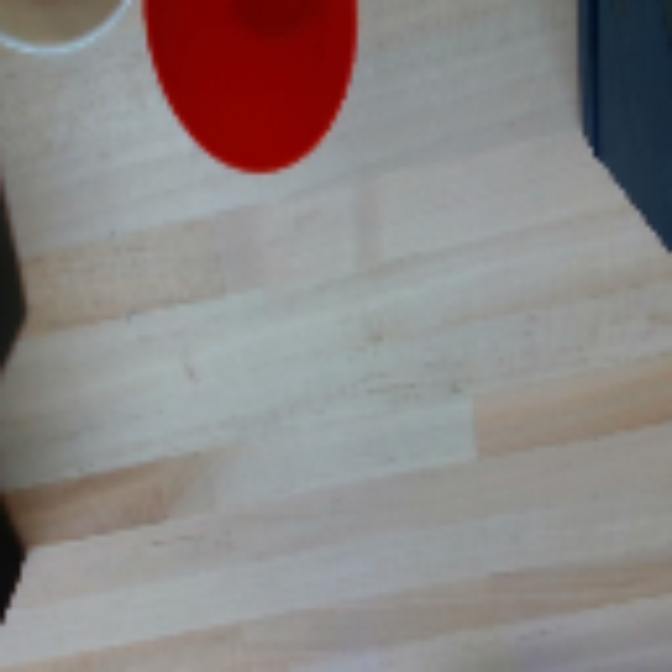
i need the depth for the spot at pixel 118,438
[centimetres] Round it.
38 centimeters
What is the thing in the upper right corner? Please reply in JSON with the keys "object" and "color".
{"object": "angular, flat-sided item, only partly in view", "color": "dark blue"}
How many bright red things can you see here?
Just one.
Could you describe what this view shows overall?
The view looks onto a pale wooden surface made of joined strips in slightly different tones, mostly bare. A smooth red rounded shape and part of a light-rimmed round item come in from the top edge, with a dark blue angular object in the upper right corner. Dark shapes also poke in along the left edge.
